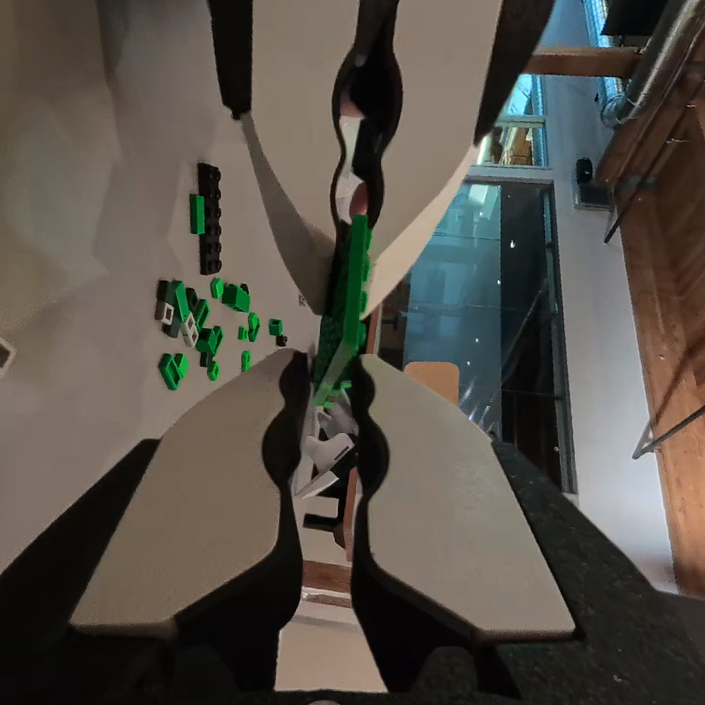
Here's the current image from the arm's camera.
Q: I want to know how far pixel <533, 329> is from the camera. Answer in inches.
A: 195.5
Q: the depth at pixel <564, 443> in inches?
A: 168.9
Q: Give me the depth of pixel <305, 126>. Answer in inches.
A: 5.1
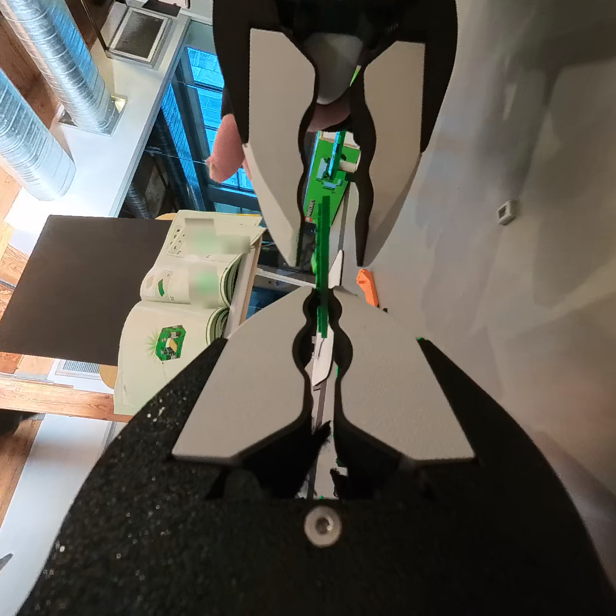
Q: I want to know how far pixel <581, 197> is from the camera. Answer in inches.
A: 4.0
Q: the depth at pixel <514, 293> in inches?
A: 4.9
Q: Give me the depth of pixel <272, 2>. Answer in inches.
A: 4.7
